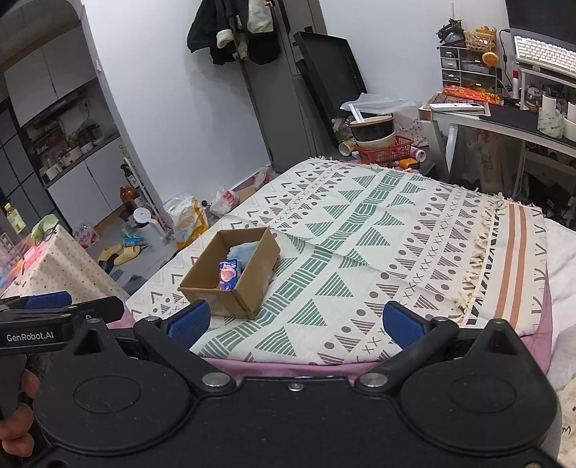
Question: Determine whether the surface at (452,64) is located at a distance greater than 0.4 meters from the camera.
(1) No
(2) Yes
Answer: 2

Question: Estimate the distance between the camera and the surface at (405,336).
(1) 0.16 meters
(2) 0.38 meters
(3) 0.25 meters
(4) 0.11 meters
Answer: 4

Question: Estimate the camera's range to the surface at (313,100).
(1) 1.03 meters
(2) 1.70 meters
(3) 2.79 meters
Answer: 1

Question: What's the distance from my viewpoint to the surface at (108,231)?
(1) 2.16 meters
(2) 0.55 meters
(3) 0.28 meters
(4) 1.09 meters
Answer: 1

Question: the depth at the surface at (309,335)?
(1) 0.91 meters
(2) 0.47 meters
Answer: 2

